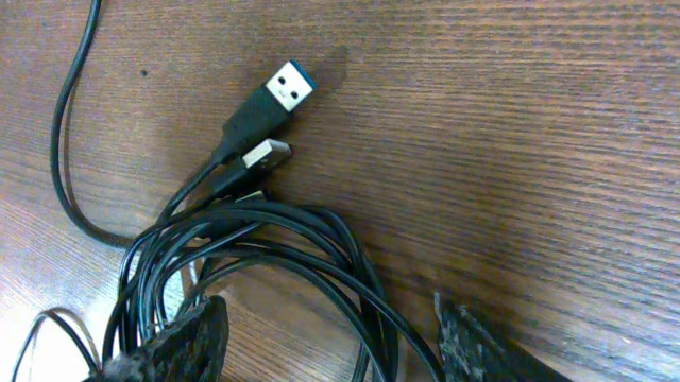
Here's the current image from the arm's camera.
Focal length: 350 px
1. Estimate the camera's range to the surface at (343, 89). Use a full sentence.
From where the picture was taken, the surface at (343, 89) is about 4.6 inches away.
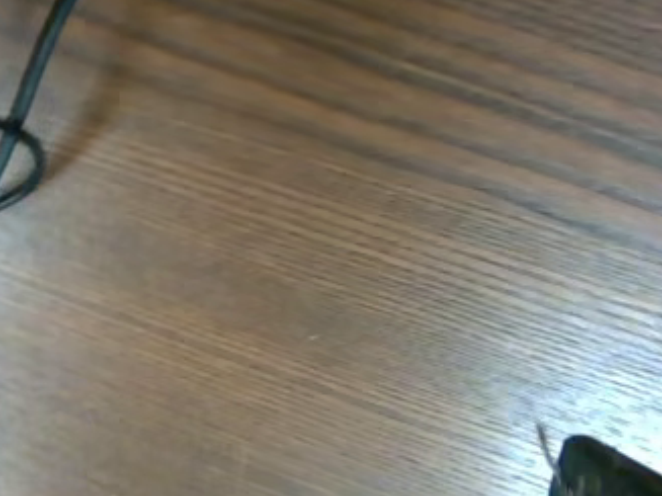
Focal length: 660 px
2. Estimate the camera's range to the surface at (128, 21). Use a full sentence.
From where the picture was taken, the surface at (128, 21) is about 6.1 inches away.
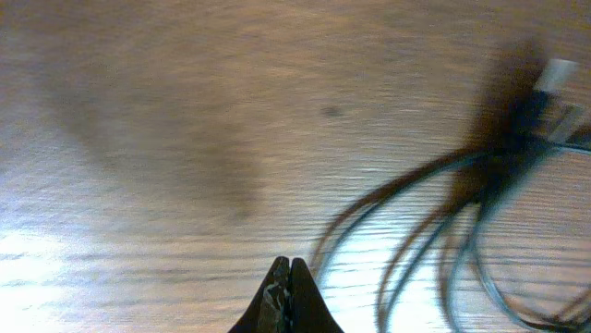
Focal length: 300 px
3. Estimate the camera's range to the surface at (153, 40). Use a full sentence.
From where the picture was taken, the surface at (153, 40) is about 3.6 inches away.
